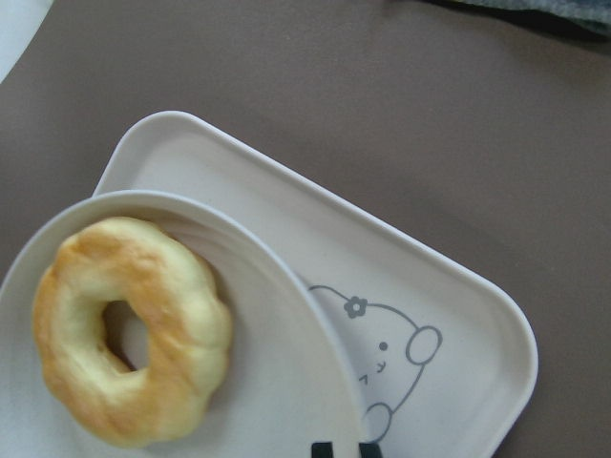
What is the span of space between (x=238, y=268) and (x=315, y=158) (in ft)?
0.208

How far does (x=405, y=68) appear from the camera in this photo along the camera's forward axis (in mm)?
200

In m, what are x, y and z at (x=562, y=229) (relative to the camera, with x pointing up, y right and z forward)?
(-0.001, 0.103, 0.178)

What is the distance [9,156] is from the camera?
270 mm

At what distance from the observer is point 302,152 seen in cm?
21.3

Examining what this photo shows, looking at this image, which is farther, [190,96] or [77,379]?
[190,96]

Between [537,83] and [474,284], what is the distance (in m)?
0.088

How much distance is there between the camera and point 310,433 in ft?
0.604

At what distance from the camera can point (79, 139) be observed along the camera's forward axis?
254 mm

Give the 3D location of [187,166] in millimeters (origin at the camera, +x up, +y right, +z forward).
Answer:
(31, -61, 227)

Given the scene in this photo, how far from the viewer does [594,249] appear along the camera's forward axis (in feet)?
0.573

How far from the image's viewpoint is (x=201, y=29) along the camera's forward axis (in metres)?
0.232

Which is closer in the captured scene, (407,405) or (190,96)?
(407,405)

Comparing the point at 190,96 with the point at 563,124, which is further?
the point at 190,96

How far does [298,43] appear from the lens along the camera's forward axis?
0.708ft

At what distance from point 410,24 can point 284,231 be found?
11.1 centimetres

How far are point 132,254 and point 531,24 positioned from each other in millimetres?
191

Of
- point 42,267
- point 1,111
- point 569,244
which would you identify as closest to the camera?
point 569,244

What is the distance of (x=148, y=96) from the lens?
0.241m

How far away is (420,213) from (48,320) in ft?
0.562

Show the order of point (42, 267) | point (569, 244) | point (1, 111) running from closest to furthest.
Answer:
point (569, 244)
point (42, 267)
point (1, 111)

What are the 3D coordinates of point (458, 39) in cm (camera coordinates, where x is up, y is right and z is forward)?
(8.3, 6.7, 19.3)
